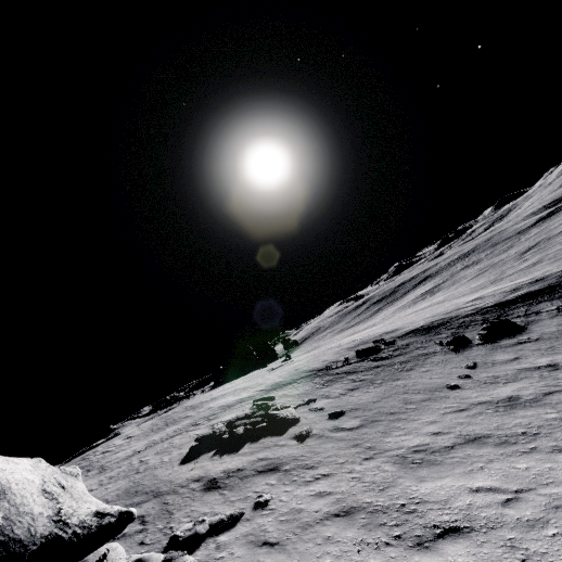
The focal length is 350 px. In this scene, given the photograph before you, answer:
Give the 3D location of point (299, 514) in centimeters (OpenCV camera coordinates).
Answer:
(43, 543, 804)

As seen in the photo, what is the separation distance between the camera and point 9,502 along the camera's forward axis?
22.6 ft

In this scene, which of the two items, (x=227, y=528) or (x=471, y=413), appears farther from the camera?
(x=471, y=413)

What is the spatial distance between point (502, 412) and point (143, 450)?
1865 cm

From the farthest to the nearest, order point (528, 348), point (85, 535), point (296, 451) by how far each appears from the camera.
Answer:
point (528, 348)
point (296, 451)
point (85, 535)

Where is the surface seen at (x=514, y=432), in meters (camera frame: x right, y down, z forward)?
(6.11, 3.99, 9.33)

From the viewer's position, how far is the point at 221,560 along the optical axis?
23.2 ft

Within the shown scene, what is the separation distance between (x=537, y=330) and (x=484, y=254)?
64642 mm

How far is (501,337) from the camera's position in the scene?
1990 cm

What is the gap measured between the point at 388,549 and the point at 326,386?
14.9 m

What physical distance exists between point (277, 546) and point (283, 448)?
5.91m

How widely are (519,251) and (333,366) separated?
4607cm

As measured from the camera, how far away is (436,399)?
545 inches

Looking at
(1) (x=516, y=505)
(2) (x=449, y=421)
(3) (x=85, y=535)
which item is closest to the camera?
(1) (x=516, y=505)

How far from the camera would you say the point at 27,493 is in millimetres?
7402

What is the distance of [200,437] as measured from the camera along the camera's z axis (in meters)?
15.8

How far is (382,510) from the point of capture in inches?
289

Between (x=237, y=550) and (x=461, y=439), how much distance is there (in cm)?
651

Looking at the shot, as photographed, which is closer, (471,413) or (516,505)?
(516,505)

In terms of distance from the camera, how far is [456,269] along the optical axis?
79.5 metres

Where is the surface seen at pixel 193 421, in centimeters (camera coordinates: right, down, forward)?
(-614, 990, 2405)

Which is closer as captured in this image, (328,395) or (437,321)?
(328,395)

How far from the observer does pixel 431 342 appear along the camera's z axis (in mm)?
23993
